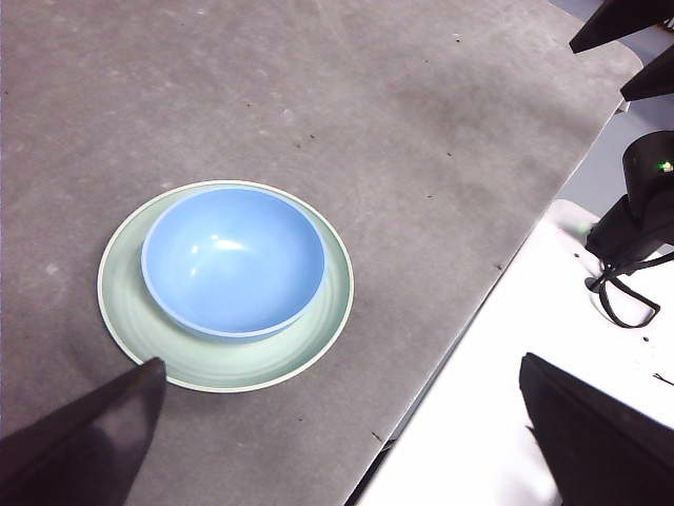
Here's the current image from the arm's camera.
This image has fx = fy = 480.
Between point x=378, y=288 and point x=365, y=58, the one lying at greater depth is point x=365, y=58.
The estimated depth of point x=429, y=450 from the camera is thirty-seven centimetres.
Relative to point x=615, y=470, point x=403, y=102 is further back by fifty-three centimetres.
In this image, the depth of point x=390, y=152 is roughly fifty-five centimetres.
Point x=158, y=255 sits thirty-eight centimetres from the camera.
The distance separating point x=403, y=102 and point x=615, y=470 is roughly fifty-seven centimetres.
